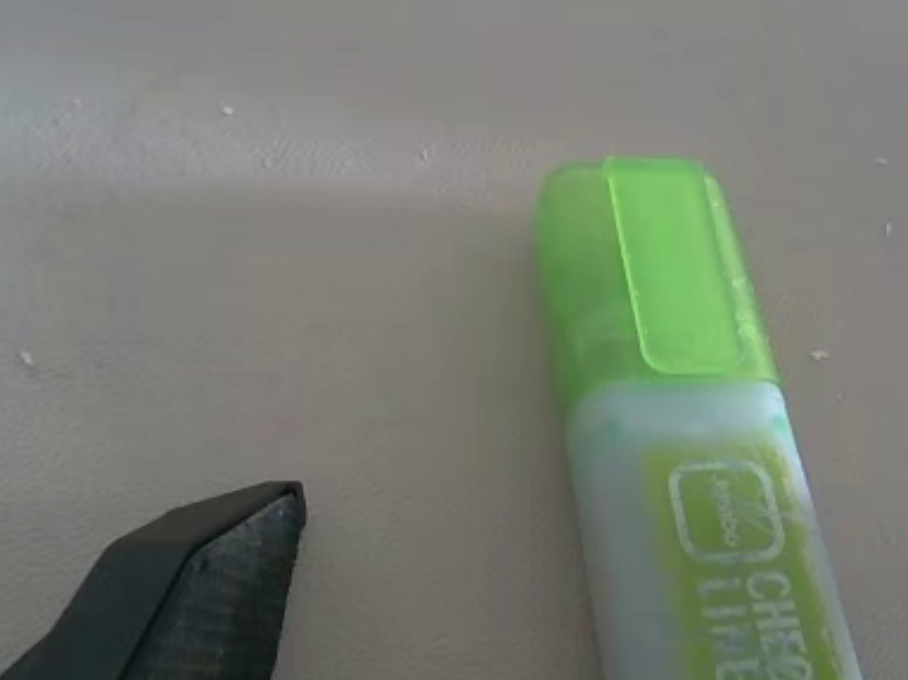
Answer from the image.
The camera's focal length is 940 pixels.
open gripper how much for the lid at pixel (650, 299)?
0.9 inches.
